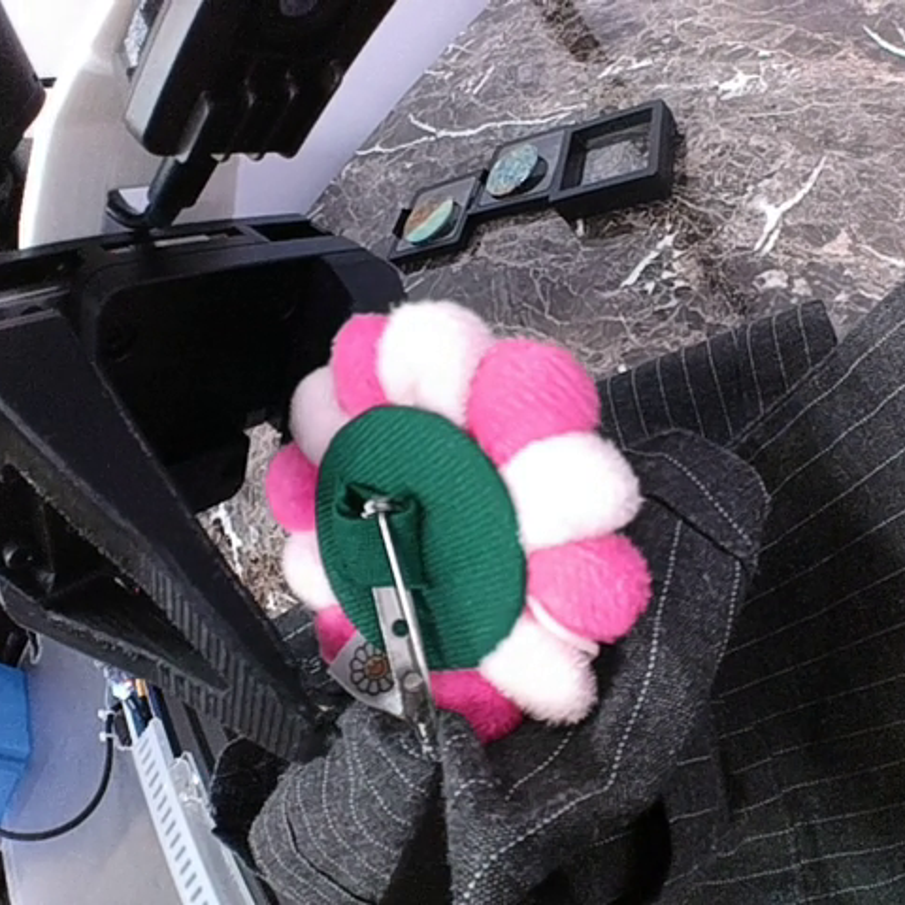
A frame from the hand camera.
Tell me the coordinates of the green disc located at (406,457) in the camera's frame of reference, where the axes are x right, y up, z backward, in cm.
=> -1.1, -0.1, -9.7
